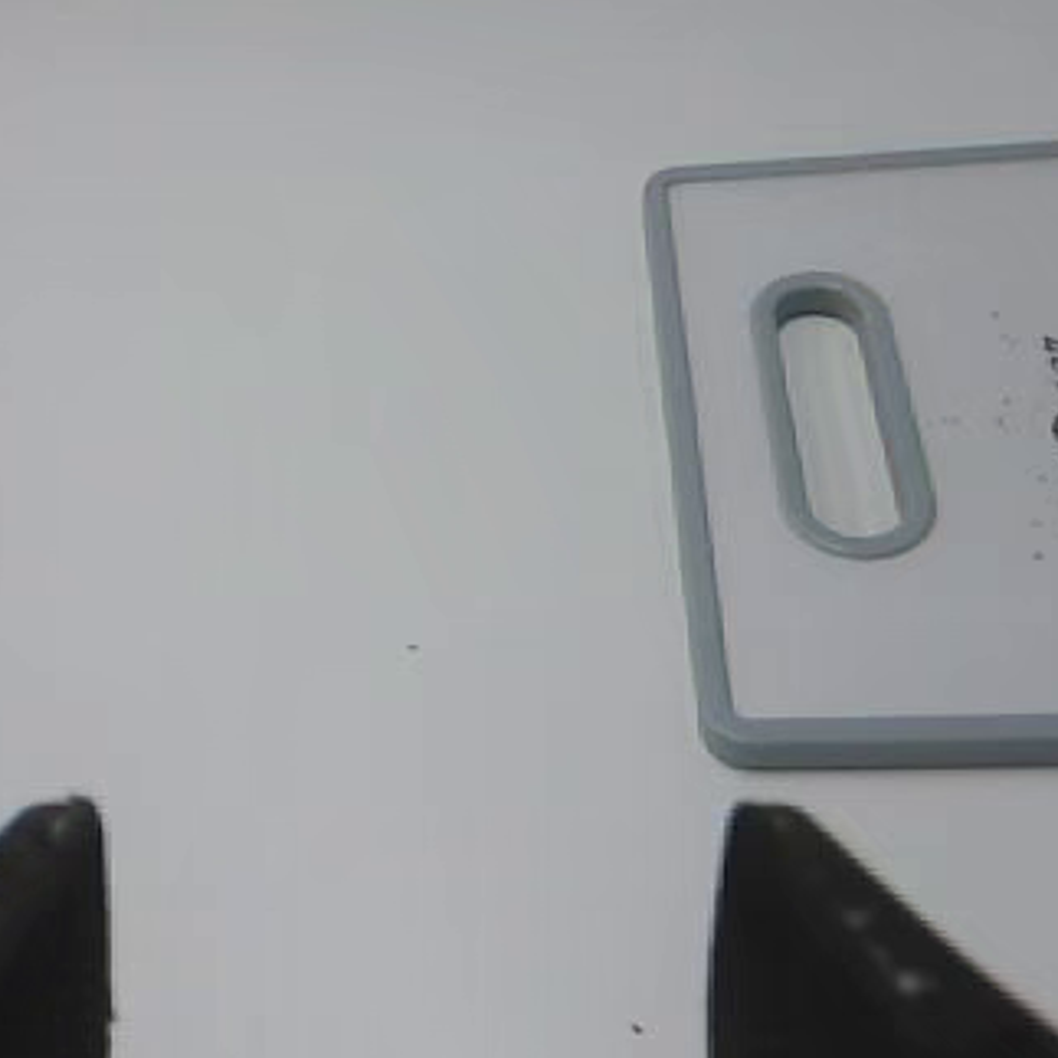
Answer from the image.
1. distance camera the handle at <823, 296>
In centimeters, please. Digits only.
49.3
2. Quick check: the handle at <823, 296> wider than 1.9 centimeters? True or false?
True.
